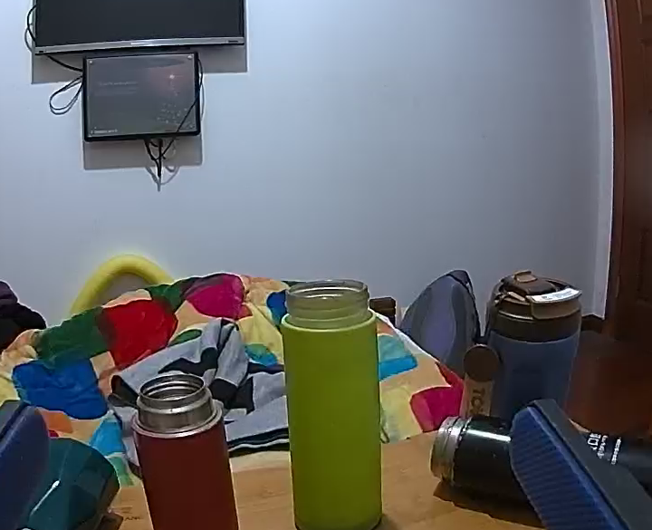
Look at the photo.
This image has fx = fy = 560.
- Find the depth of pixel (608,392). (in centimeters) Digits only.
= 219
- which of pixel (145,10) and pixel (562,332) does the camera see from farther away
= pixel (145,10)
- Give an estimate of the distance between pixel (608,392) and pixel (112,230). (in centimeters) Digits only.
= 215
